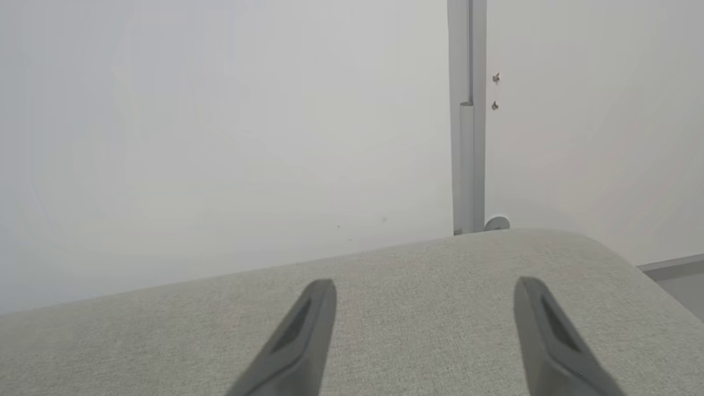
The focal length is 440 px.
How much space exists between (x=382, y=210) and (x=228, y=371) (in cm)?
33.2

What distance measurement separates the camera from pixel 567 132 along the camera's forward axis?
63.2 cm

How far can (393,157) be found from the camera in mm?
573

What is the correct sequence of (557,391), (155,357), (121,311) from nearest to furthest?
1. (557,391)
2. (155,357)
3. (121,311)

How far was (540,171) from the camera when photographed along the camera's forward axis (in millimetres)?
656

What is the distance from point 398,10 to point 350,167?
0.195m

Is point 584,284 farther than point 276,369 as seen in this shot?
Yes

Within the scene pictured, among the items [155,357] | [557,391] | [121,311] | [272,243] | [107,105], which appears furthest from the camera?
[272,243]

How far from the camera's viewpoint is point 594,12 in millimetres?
563

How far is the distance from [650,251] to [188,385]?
0.787 meters

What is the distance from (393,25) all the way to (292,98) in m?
0.143

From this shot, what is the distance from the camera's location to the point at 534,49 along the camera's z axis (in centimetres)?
57.8

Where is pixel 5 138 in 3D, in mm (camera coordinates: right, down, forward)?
(-376, -64, 524)

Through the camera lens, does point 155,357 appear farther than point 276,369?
Yes

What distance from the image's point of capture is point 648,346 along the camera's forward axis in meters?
0.292

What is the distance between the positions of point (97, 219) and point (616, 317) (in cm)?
57.6

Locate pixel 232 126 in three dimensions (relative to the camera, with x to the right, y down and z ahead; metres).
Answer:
(-0.137, -0.083, 0.539)

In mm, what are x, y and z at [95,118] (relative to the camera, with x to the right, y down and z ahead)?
(-279, -87, 522)

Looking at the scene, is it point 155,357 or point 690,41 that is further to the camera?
point 690,41

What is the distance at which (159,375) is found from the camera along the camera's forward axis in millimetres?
320

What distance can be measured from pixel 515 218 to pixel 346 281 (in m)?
0.395

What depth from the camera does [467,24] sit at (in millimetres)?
558

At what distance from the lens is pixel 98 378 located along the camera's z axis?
0.326 m
